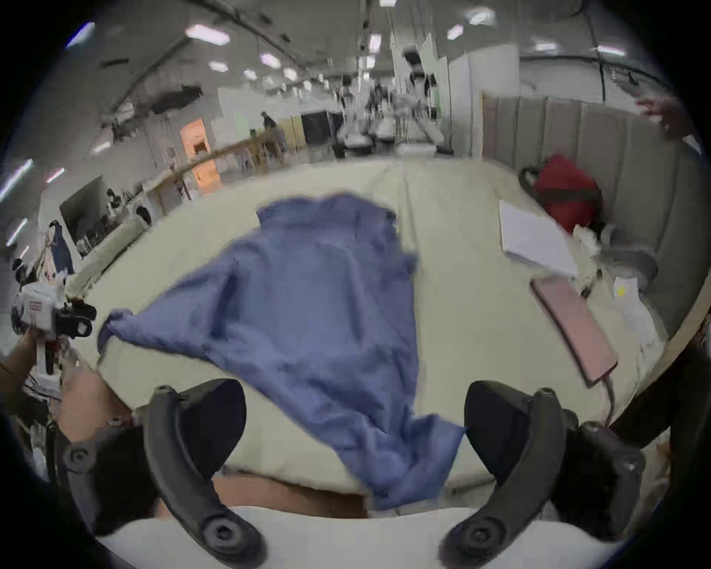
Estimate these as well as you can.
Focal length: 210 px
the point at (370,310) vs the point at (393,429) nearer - The point at (393,429)
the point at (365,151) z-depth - 3189 millimetres
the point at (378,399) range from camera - 147 millimetres
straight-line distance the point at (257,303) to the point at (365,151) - 3776 millimetres
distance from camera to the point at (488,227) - 326 millimetres
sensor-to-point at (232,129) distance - 4676 millimetres
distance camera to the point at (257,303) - 246 millimetres
